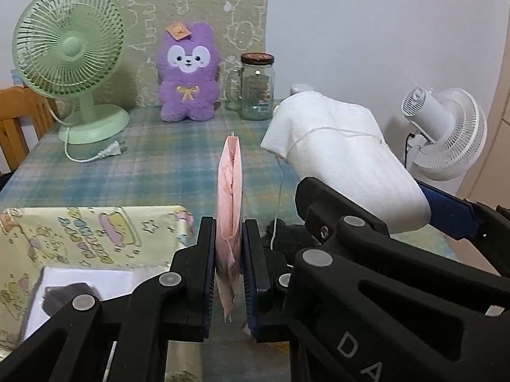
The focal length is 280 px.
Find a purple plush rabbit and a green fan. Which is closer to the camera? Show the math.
Purple plush rabbit: at (188, 64), depth ≈ 56.2 cm
Green fan: at (69, 33), depth ≈ 38.5 cm
Depths: 38.5 < 56.2
Closer to the camera: green fan
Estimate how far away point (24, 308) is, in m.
0.20
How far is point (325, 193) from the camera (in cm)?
10.4
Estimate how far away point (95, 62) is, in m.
0.44
